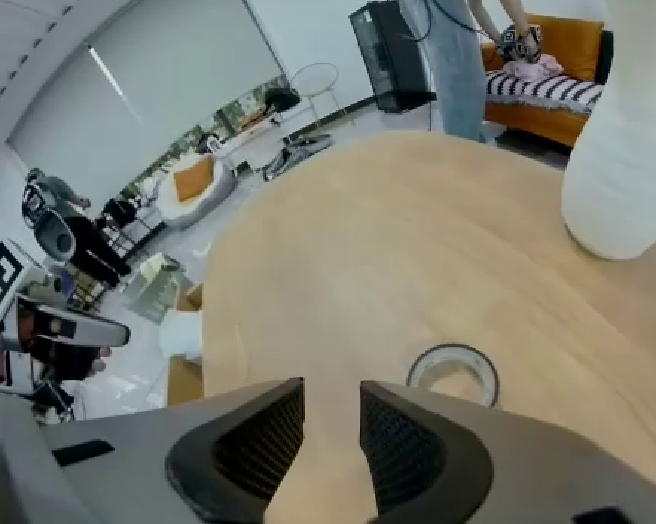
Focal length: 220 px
(1) Tell me the distance from the camera to pixel <322, 122>. Answer in millimetres. Reply in plain English.
Solution: Maybe 2582 millimetres.
(2) Find the distance between pixel <394, 360> and the camera. Answer in millimetres. Reply in plain English.
Solution: Roughly 156 millimetres.
(3) Which one is farther, camera-wise: pixel <219, 125> or pixel <244, 197>? Reply in plain English.
Solution: The more distant is pixel <219, 125>.
